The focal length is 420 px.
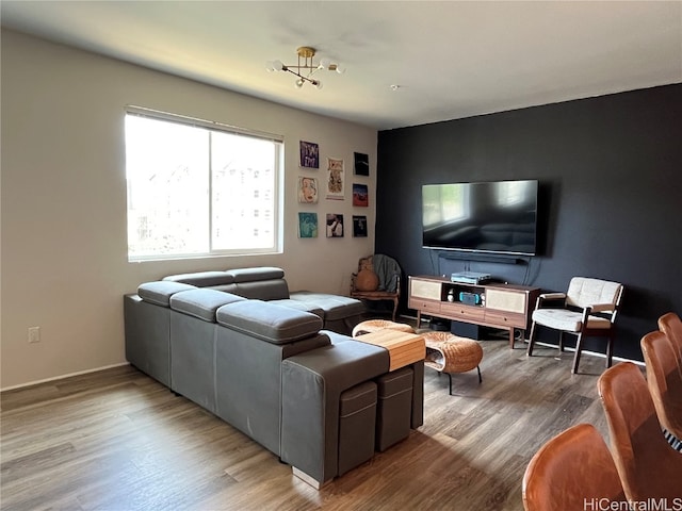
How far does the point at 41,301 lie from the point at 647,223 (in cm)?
521

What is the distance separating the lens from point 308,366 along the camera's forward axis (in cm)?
203

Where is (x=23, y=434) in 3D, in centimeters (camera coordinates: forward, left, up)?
(248, 186, -105)

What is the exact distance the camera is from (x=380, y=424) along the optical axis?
2311 mm

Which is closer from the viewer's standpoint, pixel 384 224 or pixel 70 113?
pixel 70 113

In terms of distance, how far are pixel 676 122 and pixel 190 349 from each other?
4.47 metres

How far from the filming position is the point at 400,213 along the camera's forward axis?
5840 millimetres

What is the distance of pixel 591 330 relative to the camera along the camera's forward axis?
12.3 ft

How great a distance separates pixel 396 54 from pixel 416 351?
2.19 m

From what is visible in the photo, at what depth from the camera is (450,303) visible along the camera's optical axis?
193 inches

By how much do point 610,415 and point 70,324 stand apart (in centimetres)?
362

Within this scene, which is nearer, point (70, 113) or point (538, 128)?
point (70, 113)

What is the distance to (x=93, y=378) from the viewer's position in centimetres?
335

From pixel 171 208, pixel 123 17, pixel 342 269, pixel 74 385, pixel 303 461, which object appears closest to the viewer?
pixel 303 461

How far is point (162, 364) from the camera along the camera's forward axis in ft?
10.3

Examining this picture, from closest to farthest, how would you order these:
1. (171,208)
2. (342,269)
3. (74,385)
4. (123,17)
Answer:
(123,17) → (74,385) → (171,208) → (342,269)

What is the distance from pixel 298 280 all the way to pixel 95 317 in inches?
87.7

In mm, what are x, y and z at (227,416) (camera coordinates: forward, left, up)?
(2529, 680, -967)

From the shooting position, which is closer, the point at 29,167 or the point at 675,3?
the point at 675,3

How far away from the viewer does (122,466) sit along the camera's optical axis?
2.20 metres

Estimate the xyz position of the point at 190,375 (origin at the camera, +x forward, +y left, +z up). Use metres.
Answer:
(2.82, 1.01, -0.80)

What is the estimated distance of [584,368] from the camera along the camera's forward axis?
3.87 metres

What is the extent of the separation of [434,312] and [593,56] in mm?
2979
